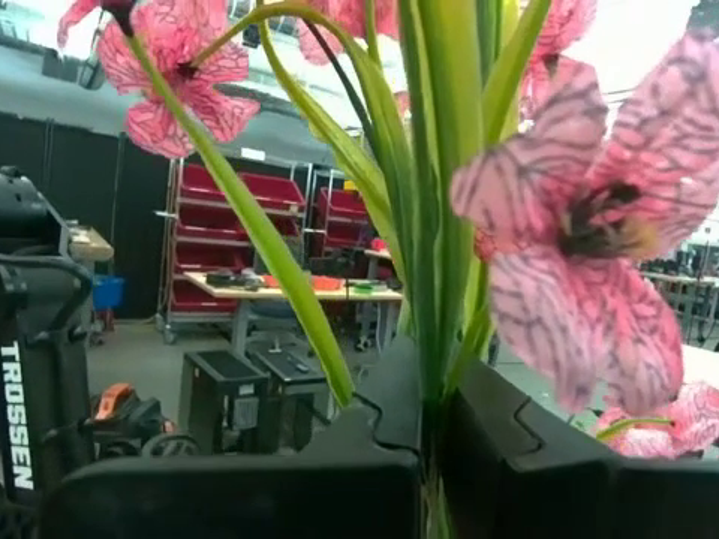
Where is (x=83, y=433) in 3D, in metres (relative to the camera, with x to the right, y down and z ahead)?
(-0.185, 0.110, 0.330)

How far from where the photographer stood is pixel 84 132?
391.9cm

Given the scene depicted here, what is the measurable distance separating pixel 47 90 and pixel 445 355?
4901mm

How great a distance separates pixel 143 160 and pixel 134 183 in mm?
215

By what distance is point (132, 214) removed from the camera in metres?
4.008

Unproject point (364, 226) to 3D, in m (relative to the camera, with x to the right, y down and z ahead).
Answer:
(0.064, -0.445, 5.051)

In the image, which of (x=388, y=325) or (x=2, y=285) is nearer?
(x=2, y=285)

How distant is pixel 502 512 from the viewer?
5.9 cm

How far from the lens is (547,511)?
0.047m

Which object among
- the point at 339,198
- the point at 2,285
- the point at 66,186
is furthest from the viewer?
the point at 339,198

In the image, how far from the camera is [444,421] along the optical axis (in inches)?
3.31

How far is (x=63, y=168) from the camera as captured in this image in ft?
12.463

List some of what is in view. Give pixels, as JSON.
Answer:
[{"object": "pink flower spray", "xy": [605, 256]}]

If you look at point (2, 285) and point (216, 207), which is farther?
point (216, 207)

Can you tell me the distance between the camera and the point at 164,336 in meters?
4.034

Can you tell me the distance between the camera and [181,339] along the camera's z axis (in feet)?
13.290

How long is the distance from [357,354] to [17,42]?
3.773 metres

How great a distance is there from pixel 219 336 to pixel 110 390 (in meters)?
2.696
